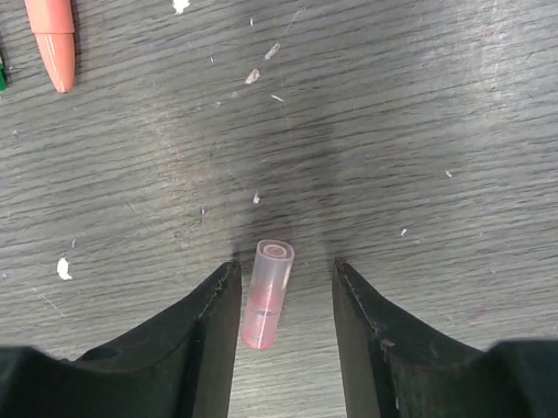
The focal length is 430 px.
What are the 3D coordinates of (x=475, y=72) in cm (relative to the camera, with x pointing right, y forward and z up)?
(5.5, 11.9, 3.8)

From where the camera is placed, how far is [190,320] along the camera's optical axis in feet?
0.305

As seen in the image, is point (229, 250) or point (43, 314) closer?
point (229, 250)

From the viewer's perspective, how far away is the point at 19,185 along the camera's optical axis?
14.9 centimetres

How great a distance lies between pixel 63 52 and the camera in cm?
12.2

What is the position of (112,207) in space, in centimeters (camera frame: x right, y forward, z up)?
(-5.7, 14.8, 0.0)

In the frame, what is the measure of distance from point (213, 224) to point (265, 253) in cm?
2.1

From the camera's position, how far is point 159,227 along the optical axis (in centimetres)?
14.9

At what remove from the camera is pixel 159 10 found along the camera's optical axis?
122mm

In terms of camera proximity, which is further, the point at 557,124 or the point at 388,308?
the point at 557,124

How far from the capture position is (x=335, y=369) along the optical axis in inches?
6.55

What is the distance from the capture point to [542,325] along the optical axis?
0.489 ft

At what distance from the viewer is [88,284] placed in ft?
0.533

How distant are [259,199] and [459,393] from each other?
10.3 centimetres

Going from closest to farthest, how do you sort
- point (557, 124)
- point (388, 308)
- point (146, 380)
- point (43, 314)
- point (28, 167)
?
point (146, 380), point (388, 308), point (557, 124), point (28, 167), point (43, 314)

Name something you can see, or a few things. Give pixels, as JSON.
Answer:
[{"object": "clear pink pen cap", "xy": [267, 293]}]

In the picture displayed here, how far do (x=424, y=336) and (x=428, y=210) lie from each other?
0.209 feet

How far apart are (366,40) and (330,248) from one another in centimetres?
6.6
